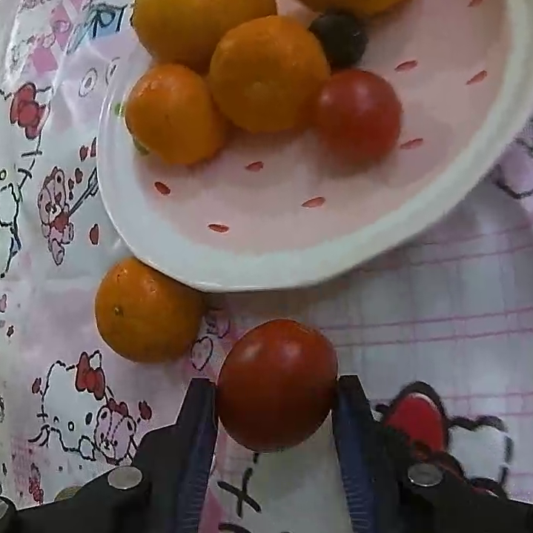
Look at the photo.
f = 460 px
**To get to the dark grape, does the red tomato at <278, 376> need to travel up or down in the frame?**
up

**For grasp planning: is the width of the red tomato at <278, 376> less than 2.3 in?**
Yes

